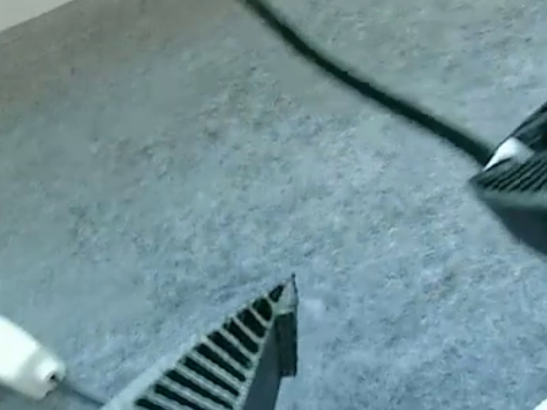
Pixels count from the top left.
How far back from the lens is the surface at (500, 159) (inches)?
4.7

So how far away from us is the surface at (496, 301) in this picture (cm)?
22.6

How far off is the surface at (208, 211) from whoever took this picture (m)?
0.302

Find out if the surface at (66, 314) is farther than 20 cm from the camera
Yes.

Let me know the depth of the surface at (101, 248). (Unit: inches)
12.3

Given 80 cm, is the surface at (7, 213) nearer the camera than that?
Yes.

